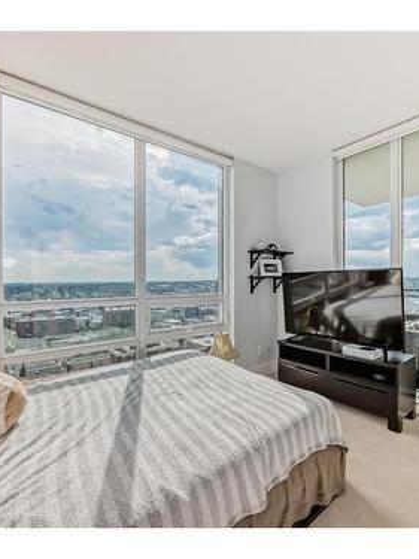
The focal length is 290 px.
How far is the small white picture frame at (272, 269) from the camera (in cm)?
346.5
